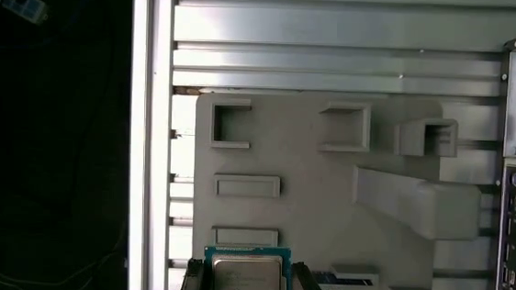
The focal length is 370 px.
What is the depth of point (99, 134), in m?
1.170
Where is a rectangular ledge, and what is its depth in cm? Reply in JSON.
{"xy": [441, 210], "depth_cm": 18.2}
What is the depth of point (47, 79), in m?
1.160
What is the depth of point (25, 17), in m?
1.150
